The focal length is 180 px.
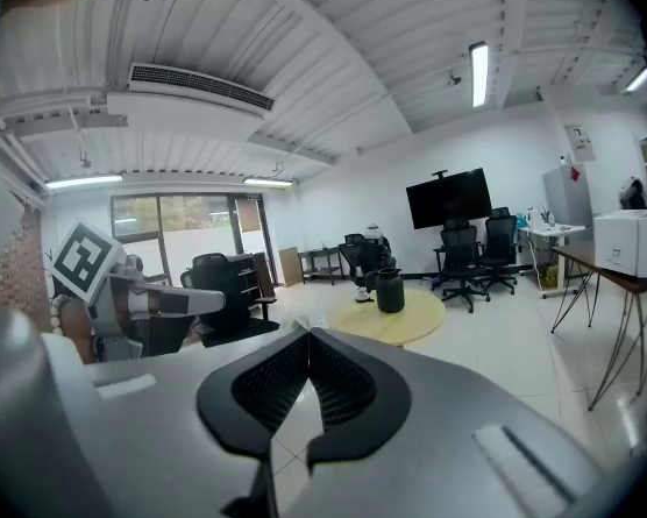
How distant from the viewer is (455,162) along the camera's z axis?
2.378 m

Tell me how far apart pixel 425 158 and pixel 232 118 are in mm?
3131

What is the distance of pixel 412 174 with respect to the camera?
9.532ft

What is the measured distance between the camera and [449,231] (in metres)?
2.242

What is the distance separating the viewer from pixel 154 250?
2.615 metres

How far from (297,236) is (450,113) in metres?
4.560

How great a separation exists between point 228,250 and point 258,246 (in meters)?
0.850

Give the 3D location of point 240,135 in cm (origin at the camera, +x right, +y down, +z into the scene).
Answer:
(-105.3, -157.7, 180.7)

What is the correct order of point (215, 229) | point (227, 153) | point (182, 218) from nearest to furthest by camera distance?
point (227, 153) < point (182, 218) < point (215, 229)

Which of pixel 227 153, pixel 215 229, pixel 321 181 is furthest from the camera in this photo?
pixel 321 181

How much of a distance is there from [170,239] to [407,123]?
498.8 cm

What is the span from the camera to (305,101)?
1.816 metres

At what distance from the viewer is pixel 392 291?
0.784m

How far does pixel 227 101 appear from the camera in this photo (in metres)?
1.261

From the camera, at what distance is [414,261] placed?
3238 millimetres

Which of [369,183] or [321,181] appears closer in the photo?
[369,183]

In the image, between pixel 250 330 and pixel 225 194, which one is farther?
pixel 225 194

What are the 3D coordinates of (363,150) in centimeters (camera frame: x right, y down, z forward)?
(89.6, -233.3, 338.8)

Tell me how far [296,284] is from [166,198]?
12.348 feet

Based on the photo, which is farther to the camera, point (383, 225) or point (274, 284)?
point (274, 284)

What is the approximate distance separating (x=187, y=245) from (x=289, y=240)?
8.367ft

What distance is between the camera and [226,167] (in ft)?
10.081

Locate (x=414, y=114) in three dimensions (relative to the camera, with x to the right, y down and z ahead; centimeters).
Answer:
(160.3, -243.3, 228.8)
